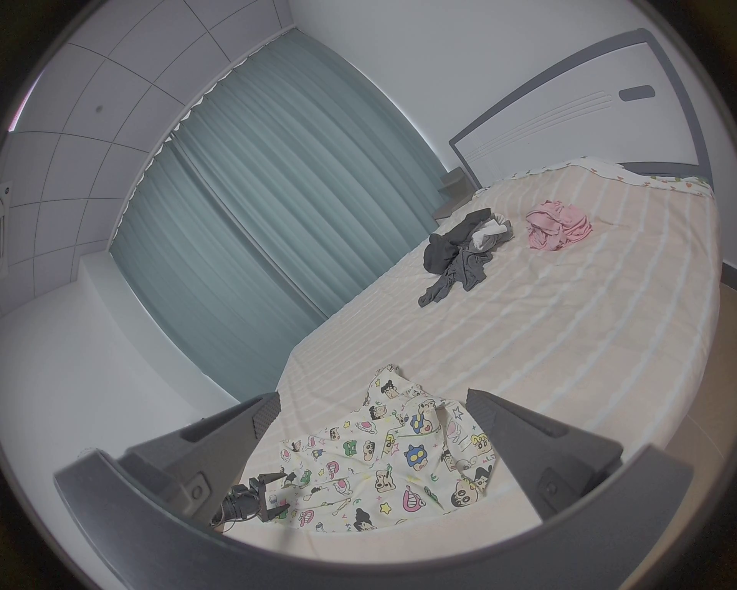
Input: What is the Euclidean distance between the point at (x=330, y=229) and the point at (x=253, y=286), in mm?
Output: 880 mm.
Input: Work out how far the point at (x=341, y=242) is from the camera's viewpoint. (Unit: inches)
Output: 64.6 in.
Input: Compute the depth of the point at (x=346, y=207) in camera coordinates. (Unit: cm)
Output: 155.5 cm.
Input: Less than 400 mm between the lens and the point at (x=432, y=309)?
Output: No.
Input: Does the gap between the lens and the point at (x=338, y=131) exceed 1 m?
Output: Yes.
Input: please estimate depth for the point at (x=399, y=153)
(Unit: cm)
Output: 145.6 cm.
